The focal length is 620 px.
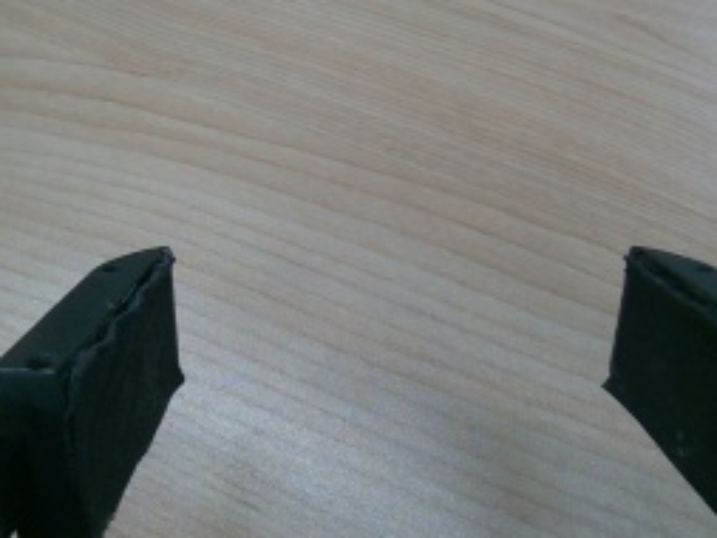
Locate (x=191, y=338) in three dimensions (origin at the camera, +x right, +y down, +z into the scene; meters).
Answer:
(-0.039, 0.016, 0.145)

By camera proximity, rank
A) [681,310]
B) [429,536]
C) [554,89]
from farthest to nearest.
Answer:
[554,89] → [429,536] → [681,310]

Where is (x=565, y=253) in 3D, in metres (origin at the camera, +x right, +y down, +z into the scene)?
(0.053, -0.004, 0.160)

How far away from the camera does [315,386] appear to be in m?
0.140

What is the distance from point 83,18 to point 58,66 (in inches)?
0.96

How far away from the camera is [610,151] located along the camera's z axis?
0.178 metres

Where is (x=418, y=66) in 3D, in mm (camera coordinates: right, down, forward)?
(19, -65, 195)

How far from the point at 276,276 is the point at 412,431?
0.165 ft

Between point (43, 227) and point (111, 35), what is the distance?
78 mm

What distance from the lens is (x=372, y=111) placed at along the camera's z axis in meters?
0.184

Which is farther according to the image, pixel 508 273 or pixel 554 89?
pixel 554 89

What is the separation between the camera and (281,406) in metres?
0.138

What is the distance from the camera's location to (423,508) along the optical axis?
0.419 feet

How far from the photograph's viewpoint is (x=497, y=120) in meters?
0.184

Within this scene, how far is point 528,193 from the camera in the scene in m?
0.170

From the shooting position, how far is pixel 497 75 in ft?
0.637

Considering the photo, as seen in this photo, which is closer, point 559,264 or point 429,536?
point 429,536

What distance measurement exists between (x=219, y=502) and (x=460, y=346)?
0.207 feet

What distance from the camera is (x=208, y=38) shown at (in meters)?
0.200

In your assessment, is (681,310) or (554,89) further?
(554,89)

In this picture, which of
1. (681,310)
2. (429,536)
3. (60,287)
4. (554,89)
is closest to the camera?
(681,310)

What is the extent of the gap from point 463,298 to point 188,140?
0.091m

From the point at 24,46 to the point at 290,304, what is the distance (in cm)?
13.2
